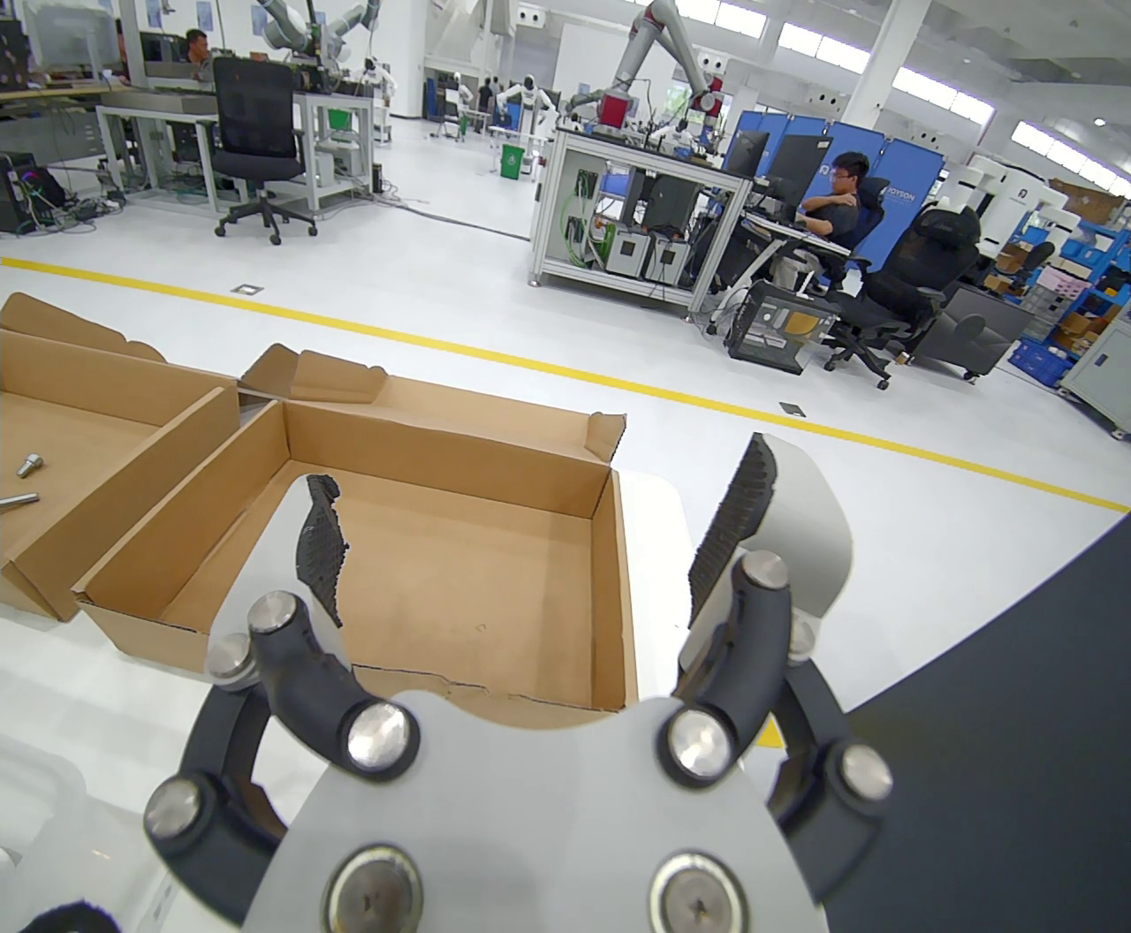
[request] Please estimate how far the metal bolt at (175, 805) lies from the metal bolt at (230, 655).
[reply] 2.4 centimeters
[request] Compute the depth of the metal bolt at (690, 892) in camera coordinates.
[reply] 4.4 centimeters
